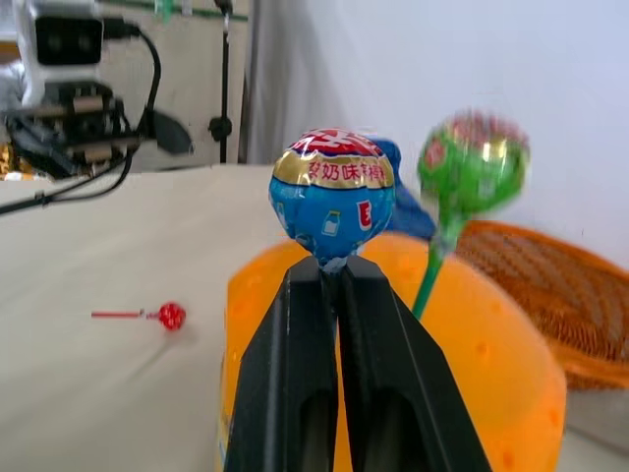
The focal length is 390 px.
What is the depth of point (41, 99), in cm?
22.2
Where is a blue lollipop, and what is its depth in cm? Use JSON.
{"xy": [332, 198], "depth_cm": 8.4}
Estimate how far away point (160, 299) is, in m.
0.379
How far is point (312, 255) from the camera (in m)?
0.092
